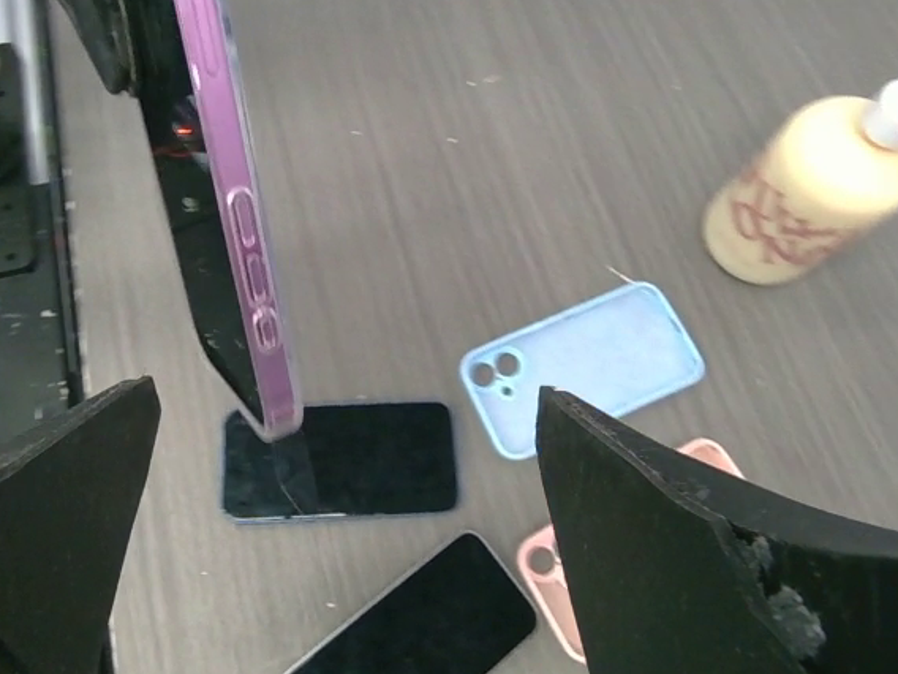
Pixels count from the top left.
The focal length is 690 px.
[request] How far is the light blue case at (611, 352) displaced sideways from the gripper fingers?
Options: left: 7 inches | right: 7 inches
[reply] right: 7 inches
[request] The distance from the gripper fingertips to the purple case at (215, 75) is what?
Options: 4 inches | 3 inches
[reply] 3 inches
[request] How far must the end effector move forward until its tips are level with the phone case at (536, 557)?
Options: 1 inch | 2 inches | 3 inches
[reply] 3 inches
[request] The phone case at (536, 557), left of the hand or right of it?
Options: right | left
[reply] right
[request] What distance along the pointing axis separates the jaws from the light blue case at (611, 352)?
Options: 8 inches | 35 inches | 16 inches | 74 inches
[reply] 8 inches
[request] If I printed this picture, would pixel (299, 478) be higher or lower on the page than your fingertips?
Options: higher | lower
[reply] lower
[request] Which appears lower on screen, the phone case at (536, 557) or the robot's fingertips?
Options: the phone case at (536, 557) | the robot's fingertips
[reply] the phone case at (536, 557)
